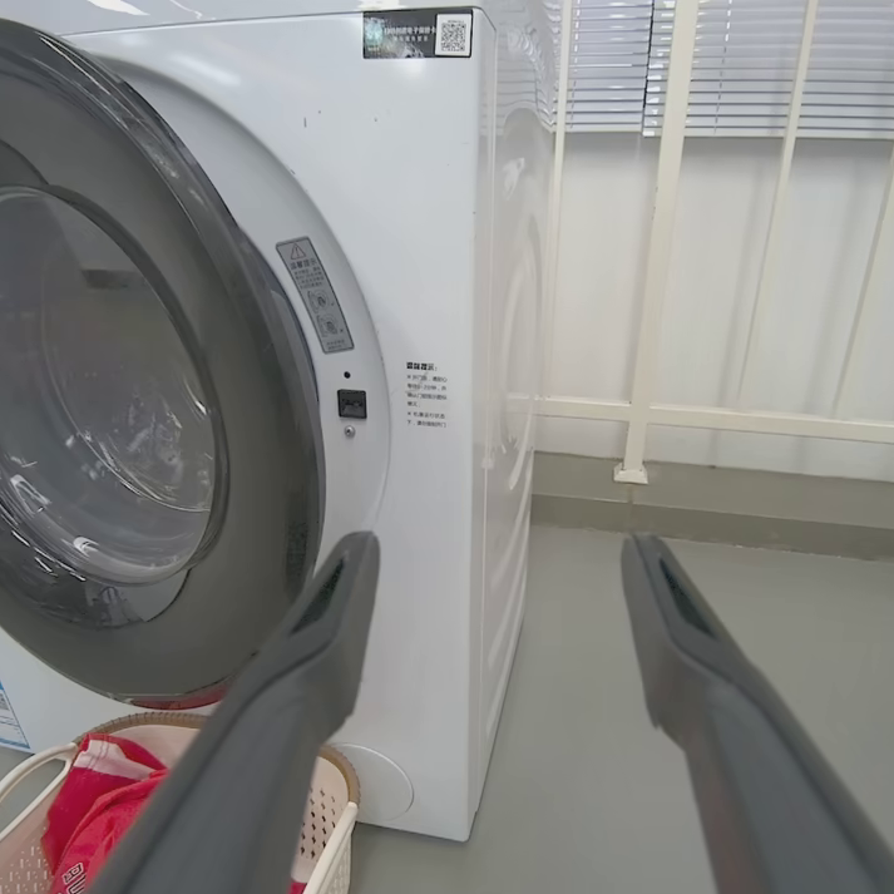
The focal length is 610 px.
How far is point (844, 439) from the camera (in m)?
1.209
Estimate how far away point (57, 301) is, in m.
0.499
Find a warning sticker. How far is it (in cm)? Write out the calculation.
Location: (300, 261)
Opposite edges: (292, 239), (342, 350)
Size in the image = √((342 - 292)² + (350 - 239)²) = 122 px
Real size ≈ 8.4 cm
Depth = focal length · real size / size in the image = 610 · 8.4 / 122 = 42.0 cm
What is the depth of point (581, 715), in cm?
77.8
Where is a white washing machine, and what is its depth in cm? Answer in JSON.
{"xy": [166, 211], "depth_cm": 34.5}
